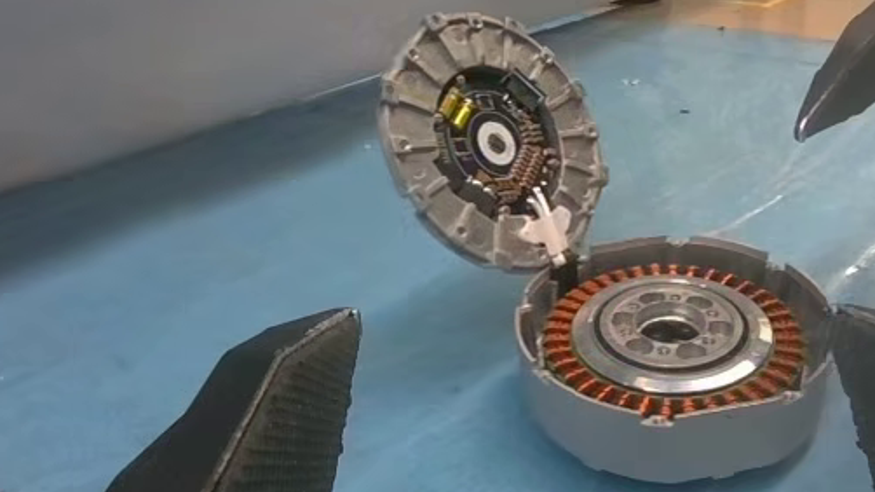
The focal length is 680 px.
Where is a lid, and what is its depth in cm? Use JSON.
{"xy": [487, 124], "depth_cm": 23.8}
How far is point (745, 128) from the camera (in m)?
0.432
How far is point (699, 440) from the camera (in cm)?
17.6
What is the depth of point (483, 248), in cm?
22.1
